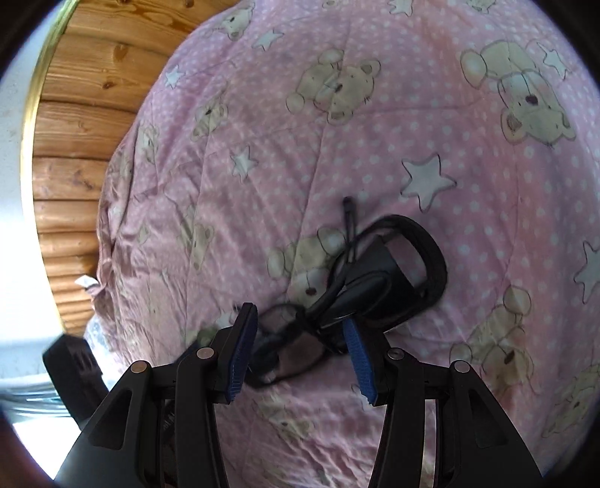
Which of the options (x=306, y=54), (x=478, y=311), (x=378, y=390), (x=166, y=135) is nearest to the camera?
(x=378, y=390)

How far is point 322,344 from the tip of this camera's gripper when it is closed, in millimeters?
27

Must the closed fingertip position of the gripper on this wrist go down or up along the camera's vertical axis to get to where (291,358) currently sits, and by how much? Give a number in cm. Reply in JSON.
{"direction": "down", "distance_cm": 4.0}

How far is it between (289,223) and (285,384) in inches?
4.66

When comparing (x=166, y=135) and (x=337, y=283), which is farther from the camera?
(x=166, y=135)

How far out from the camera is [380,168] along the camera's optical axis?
11.0 cm

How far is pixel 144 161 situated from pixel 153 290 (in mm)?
181

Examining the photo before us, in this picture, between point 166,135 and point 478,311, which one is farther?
point 166,135

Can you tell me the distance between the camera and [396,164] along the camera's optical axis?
0.345ft

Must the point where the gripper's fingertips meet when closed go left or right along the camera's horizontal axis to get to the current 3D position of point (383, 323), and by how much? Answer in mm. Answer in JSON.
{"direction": "right", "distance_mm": 41}

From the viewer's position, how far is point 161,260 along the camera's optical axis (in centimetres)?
25.3

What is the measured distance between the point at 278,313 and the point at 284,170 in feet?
0.312

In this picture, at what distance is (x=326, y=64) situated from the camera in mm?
120

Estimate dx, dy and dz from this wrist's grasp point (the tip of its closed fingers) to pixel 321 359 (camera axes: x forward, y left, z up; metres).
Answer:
(0.004, -0.014, -0.034)

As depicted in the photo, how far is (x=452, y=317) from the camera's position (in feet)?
0.302

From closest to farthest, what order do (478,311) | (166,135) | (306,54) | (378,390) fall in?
(378,390) → (478,311) → (306,54) → (166,135)

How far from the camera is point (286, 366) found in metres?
0.149

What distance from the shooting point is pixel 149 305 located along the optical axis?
306 millimetres

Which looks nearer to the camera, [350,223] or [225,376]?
[225,376]

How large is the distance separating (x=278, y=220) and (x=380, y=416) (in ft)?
0.478

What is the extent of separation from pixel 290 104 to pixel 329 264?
0.111m

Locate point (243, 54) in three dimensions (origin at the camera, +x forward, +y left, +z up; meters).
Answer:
(0.157, 0.051, 0.183)

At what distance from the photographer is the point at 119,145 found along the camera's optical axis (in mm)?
243

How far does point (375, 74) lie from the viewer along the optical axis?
104 mm

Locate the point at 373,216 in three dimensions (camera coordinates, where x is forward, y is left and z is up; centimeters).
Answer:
(11.4, -3.9, 1.7)

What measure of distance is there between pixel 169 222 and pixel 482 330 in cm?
28.9

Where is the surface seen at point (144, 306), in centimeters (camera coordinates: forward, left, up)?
(32.1, 26.1, -9.8)
